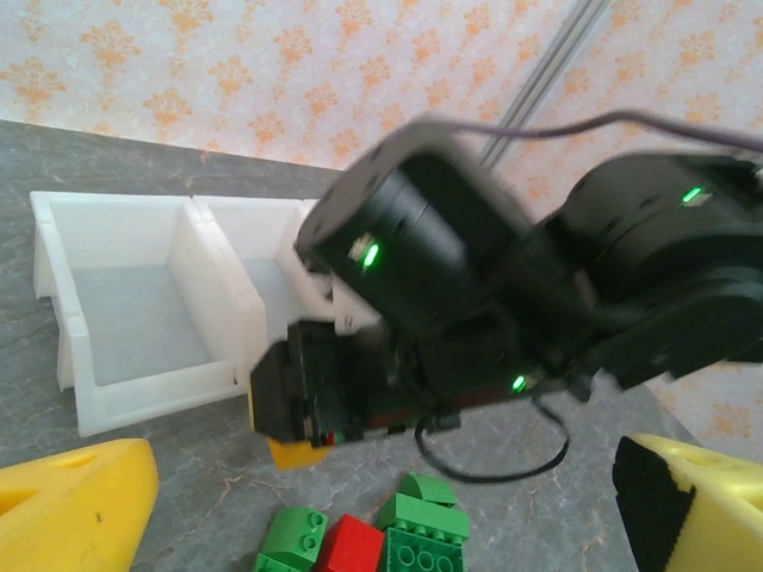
<question>To get to the green lego at <420, 517>, which way along the depth axis does the green light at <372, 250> move, closer to the camera or farther from it?
a) closer b) farther</question>
<answer>b)</answer>
<question>To narrow the gripper's gap from the green lego at <420, 517>, is a move to the left or to the right needed?
a) right b) left</question>
<answer>a)</answer>
<question>In the camera image, which side of the red lego at <353, 542> is the gripper on: left or right?
a) right b) left</question>
<answer>a)</answer>
<question>Seen from the camera, does the green light have to move closer or farther to get over to the red lego at <353, 542>?
a) closer b) farther</question>
<answer>b)</answer>
